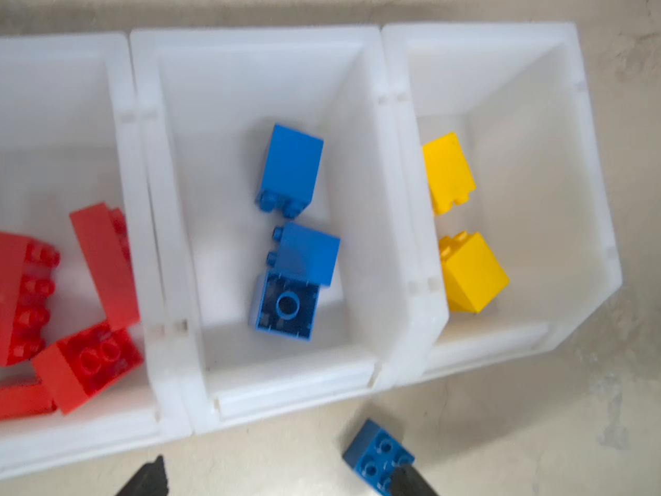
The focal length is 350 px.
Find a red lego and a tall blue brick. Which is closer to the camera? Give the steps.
Red lego: at (11, 318), depth ≈ 17.6 cm
Tall blue brick: at (376, 453), depth ≈ 22.3 cm
Comparison: 17.6 < 22.3
Answer: red lego
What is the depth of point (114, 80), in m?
0.150
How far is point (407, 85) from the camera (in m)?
0.172
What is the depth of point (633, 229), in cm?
28.9
